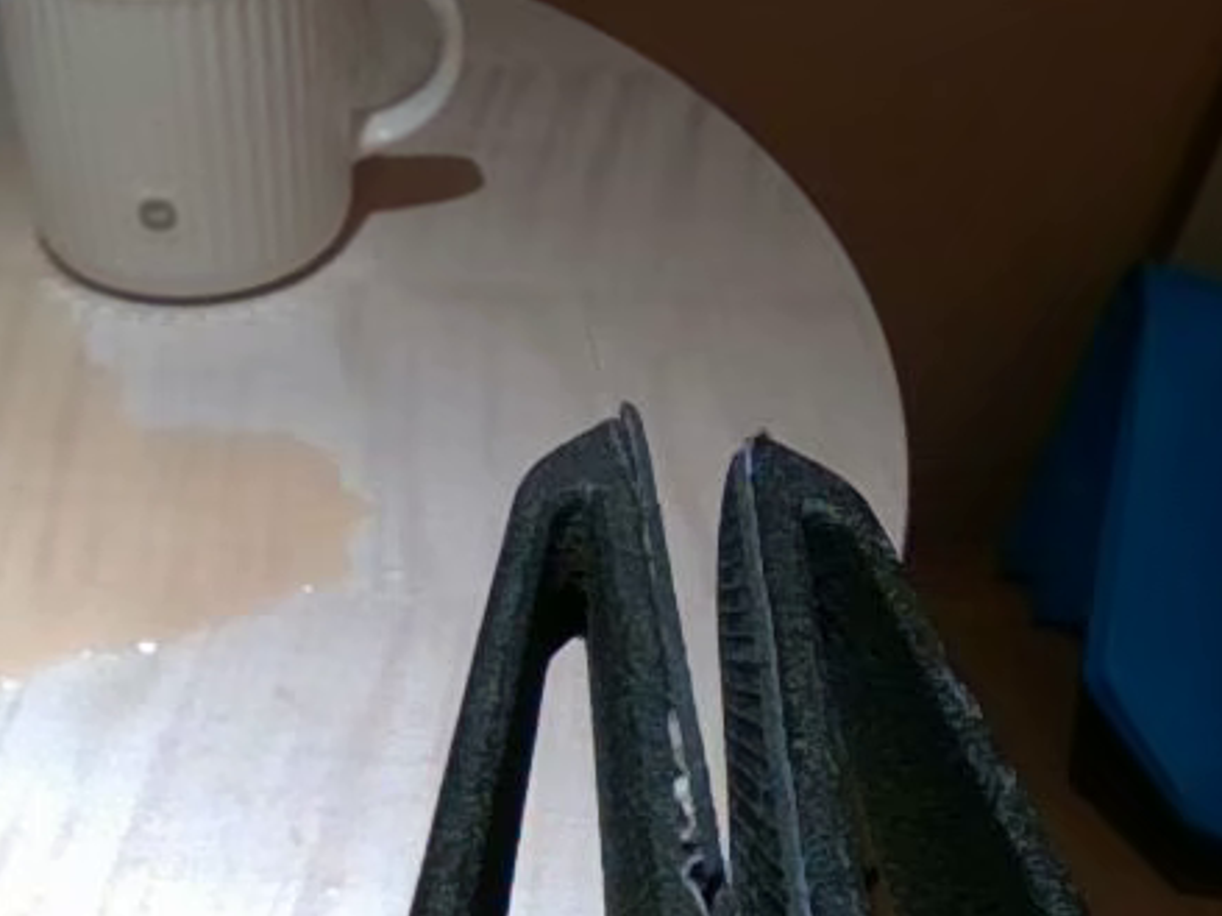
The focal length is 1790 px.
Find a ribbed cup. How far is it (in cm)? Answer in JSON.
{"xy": [204, 65], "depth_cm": 46.3}
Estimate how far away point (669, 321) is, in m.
0.51
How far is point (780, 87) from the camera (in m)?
0.81
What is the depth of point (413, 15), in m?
0.53
